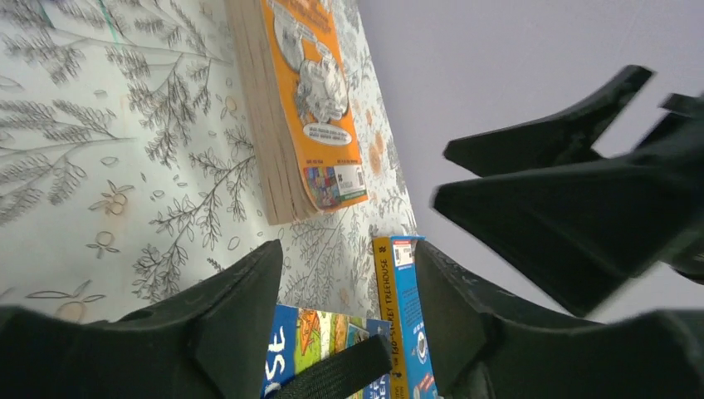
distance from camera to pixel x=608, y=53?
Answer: 448 millimeters
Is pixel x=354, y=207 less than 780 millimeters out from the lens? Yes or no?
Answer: Yes
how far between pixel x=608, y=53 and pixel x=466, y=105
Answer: 180 millimeters
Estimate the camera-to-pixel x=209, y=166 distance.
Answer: 187 millimeters
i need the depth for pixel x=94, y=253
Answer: 128 millimeters
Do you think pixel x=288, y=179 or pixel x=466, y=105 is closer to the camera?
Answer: Pixel x=288, y=179
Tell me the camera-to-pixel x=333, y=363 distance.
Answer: 211 millimeters
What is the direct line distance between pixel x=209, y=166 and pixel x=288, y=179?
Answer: 49 millimeters
